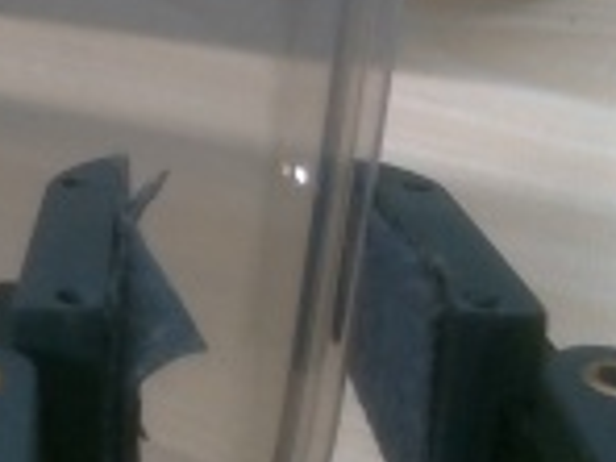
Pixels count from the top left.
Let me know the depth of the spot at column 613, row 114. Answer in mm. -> 213mm.
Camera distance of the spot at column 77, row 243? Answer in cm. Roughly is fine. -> 8cm or so.
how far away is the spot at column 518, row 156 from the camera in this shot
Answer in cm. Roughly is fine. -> The spot at column 518, row 156 sits about 21cm away.
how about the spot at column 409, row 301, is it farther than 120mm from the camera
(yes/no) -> no
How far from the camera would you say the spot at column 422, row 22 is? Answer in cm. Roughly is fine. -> About 24cm.
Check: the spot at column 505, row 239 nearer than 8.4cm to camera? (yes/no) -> no
